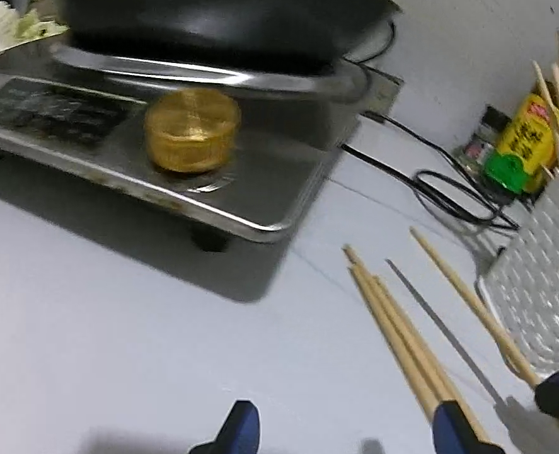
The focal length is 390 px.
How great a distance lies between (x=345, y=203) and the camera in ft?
1.068

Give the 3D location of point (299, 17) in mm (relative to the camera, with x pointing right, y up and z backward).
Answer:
(7, 137, -224)

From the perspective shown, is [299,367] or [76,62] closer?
[299,367]

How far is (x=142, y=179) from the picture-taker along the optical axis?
16.6 cm

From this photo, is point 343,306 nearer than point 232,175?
No

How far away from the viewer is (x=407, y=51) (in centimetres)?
52.1

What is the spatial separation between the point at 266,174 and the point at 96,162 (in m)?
0.082

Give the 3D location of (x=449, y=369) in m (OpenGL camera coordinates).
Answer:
(0.099, -0.081, -0.199)

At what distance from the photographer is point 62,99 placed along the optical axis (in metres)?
0.201

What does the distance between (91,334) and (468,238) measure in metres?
0.326

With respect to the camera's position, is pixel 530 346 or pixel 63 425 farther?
pixel 530 346

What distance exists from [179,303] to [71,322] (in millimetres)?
59

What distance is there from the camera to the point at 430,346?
21.2 cm

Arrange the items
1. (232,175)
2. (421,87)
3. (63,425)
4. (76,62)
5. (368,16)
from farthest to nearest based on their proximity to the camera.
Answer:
(421,87) > (368,16) > (76,62) > (232,175) > (63,425)

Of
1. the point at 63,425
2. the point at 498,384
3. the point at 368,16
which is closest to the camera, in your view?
the point at 63,425

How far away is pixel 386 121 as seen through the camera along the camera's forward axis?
0.584 meters

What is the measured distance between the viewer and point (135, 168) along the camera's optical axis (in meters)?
0.170

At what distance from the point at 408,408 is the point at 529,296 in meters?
0.118

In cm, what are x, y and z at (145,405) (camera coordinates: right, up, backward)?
(-5.9, -7.2, -14.5)

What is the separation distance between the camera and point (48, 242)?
0.686ft

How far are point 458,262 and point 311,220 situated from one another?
13.0 centimetres

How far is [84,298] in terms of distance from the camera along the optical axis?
0.600 feet

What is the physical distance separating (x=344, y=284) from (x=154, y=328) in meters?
0.120
